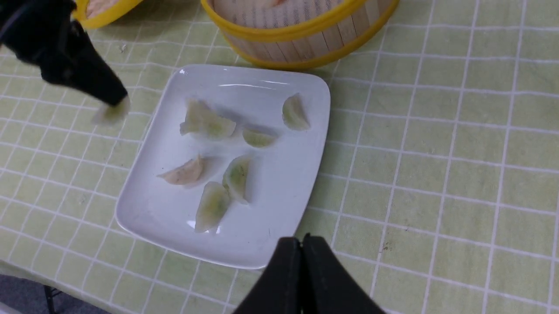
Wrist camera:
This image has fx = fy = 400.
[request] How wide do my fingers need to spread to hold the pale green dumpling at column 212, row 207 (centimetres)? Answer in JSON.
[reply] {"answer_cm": 3.1}
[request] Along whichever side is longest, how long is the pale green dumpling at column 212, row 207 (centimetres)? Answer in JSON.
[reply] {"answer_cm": 5.5}
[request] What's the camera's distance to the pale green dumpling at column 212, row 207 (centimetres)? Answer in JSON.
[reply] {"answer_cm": 44.4}
